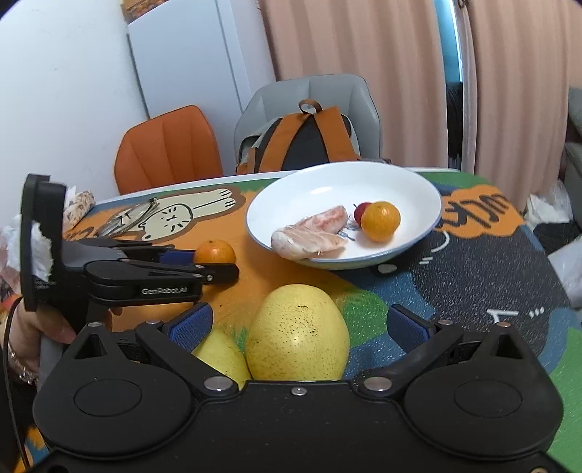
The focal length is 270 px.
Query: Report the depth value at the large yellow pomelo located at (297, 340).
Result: Maybe 11.8 centimeters.
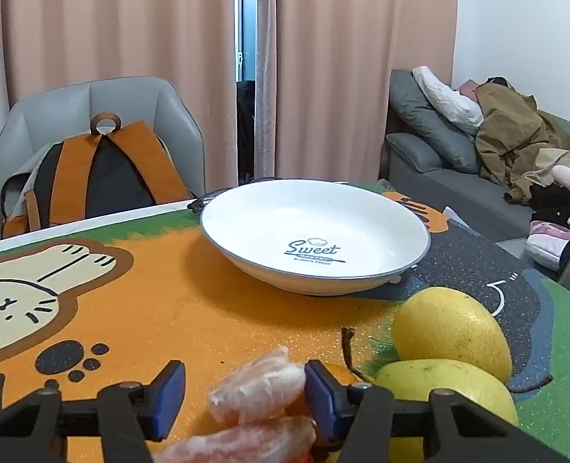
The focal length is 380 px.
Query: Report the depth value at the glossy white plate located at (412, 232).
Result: Maybe 34.1 centimeters.
